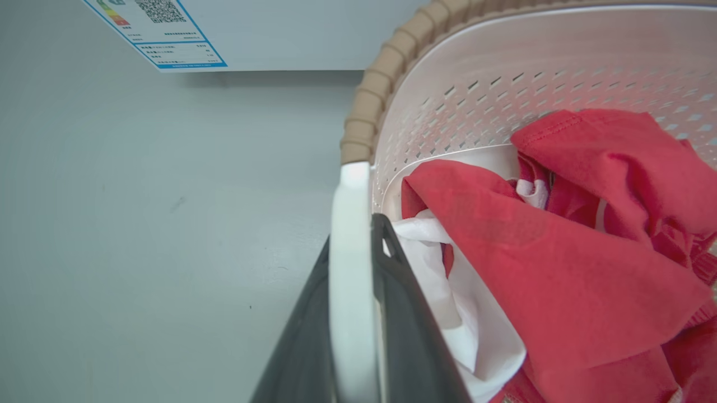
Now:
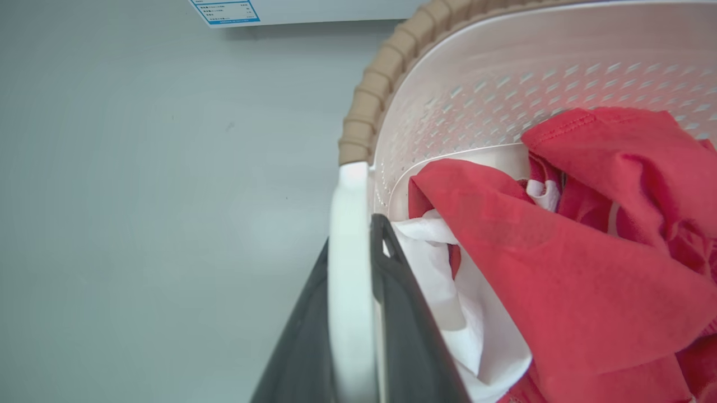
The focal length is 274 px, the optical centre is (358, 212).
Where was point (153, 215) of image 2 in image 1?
[103, 322]
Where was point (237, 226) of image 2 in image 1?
[208, 345]
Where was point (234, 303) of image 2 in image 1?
out of view
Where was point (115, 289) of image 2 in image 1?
out of view
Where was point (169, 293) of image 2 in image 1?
out of view
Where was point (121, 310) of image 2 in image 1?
out of view
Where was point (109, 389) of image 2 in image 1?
out of view
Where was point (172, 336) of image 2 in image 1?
out of view
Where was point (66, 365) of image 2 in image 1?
out of view
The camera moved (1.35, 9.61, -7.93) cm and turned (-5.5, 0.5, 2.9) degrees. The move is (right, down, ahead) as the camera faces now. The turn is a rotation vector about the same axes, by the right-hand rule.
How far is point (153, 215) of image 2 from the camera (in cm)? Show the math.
Match in image 1: (103, 322)
Lens distortion: too large to triangulate
Estimated depth ~ 35.1 cm
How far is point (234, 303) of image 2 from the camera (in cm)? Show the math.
Match in image 1: out of view, so can't triangulate
Estimated depth ~ 34.3 cm
